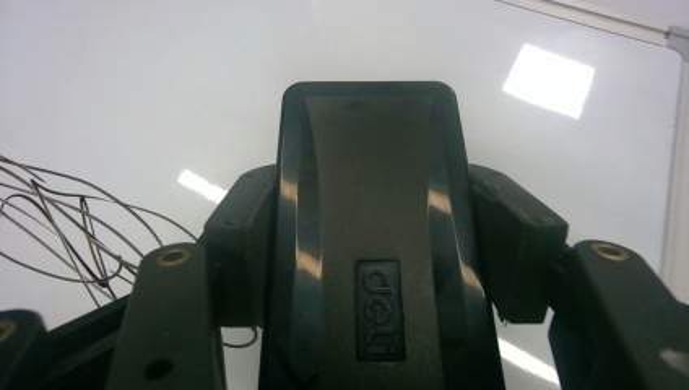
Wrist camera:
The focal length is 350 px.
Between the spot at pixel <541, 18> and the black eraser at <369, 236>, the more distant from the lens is the spot at pixel <541, 18>.
